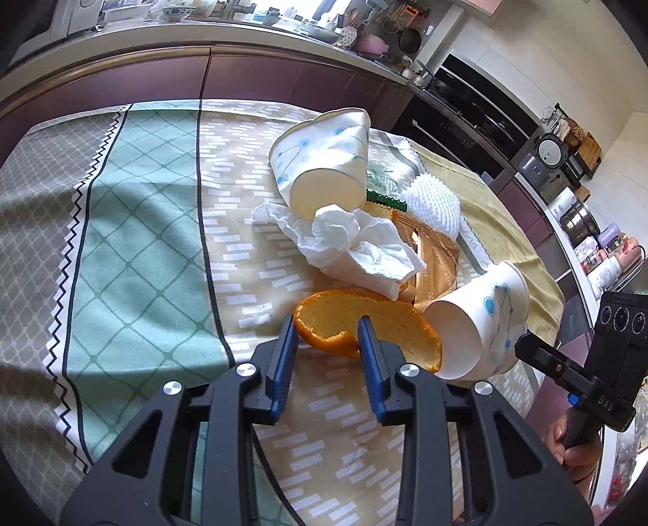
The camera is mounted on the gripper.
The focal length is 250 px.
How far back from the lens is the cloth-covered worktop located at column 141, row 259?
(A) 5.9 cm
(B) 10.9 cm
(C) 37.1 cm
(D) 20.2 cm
(B) 10.9 cm
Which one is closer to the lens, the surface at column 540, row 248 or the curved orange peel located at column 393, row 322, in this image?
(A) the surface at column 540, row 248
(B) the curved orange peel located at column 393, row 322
(B) the curved orange peel located at column 393, row 322
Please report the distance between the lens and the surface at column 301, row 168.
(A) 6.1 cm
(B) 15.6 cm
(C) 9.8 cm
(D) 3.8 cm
(B) 15.6 cm
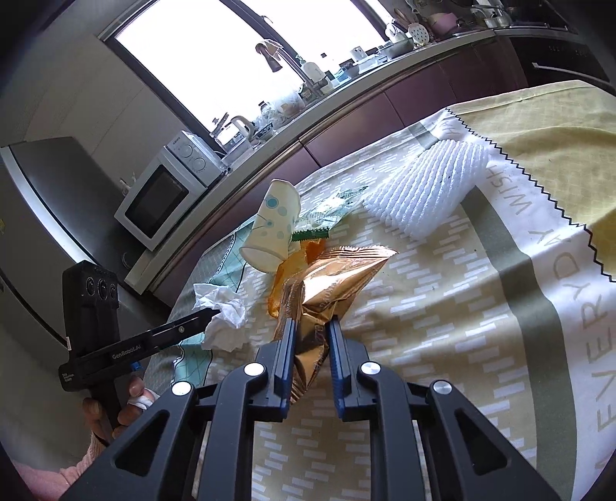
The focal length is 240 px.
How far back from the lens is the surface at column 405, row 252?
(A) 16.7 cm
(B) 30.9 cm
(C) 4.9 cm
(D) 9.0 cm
(A) 16.7 cm
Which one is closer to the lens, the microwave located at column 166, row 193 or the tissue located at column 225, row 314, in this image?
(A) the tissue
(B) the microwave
(A) the tissue
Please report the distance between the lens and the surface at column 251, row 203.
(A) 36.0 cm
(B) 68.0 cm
(B) 68.0 cm
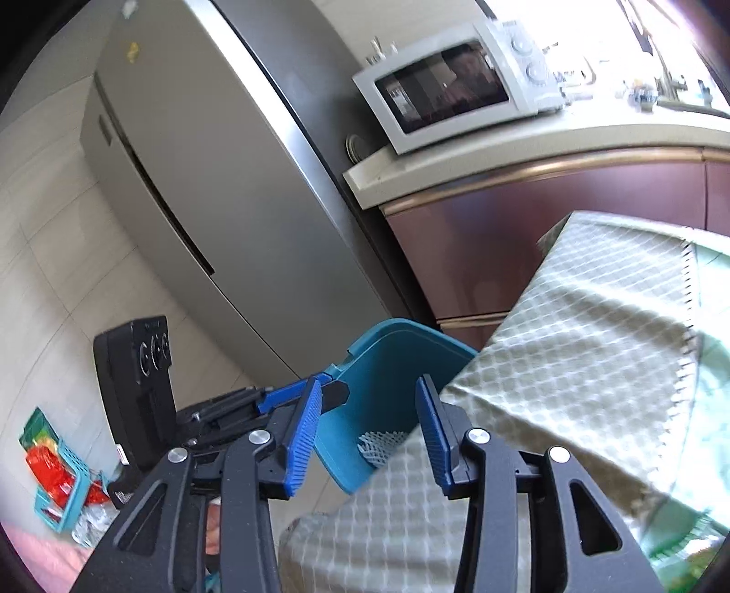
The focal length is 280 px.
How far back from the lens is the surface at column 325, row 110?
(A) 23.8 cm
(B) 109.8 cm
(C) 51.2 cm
(C) 51.2 cm
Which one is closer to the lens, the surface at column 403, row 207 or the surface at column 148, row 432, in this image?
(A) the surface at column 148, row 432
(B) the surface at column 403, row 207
(A) the surface at column 148, row 432
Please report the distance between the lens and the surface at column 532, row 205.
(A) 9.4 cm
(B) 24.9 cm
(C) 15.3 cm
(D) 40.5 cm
(D) 40.5 cm
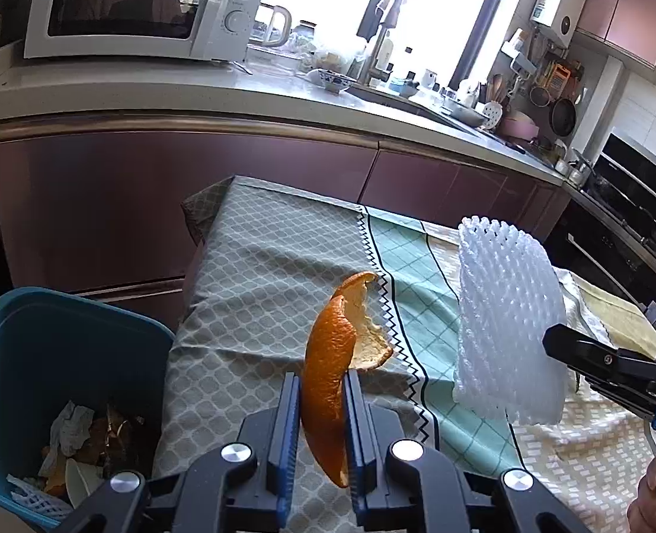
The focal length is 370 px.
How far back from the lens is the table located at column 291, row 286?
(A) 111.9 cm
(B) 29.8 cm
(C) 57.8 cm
(B) 29.8 cm
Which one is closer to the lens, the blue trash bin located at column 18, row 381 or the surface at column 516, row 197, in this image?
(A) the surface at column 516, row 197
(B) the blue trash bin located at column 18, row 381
(B) the blue trash bin located at column 18, row 381
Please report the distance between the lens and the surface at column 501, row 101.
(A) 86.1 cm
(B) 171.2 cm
(B) 171.2 cm
